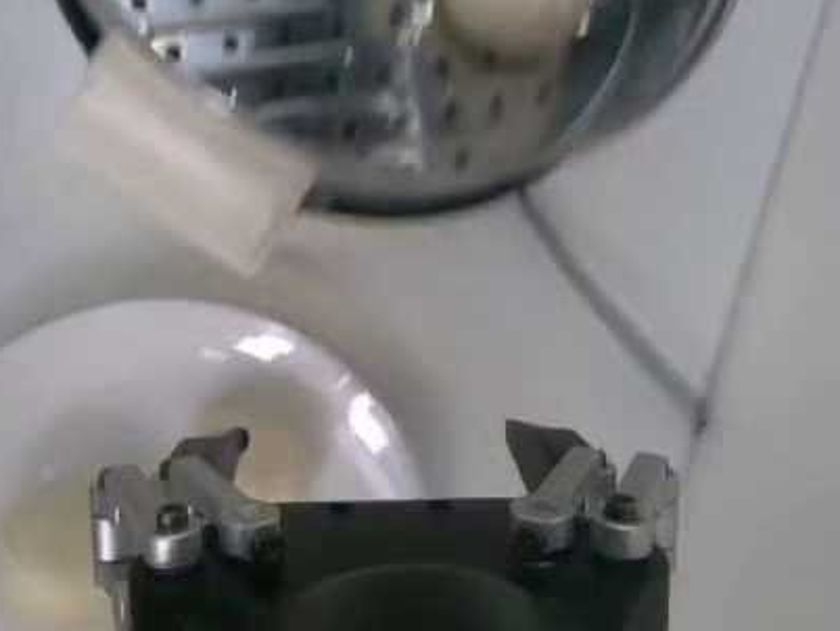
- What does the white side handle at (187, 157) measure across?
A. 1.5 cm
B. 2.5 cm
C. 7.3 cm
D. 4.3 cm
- D
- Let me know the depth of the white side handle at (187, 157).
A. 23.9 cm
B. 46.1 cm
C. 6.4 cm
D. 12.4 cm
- A
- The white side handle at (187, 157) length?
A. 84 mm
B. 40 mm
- A
